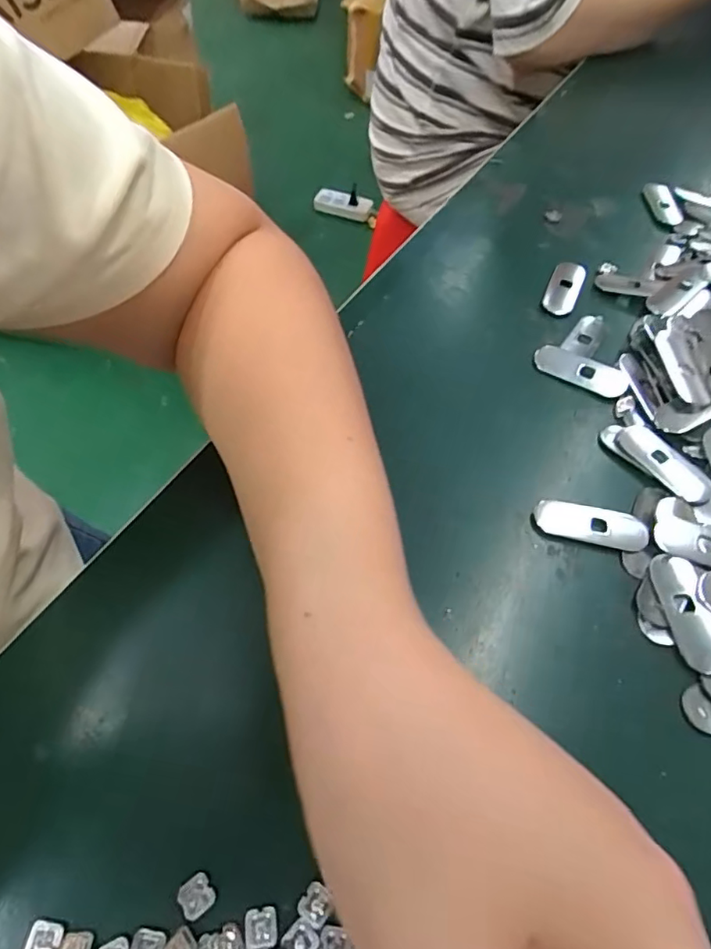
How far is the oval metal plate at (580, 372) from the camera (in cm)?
30.9
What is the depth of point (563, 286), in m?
0.34
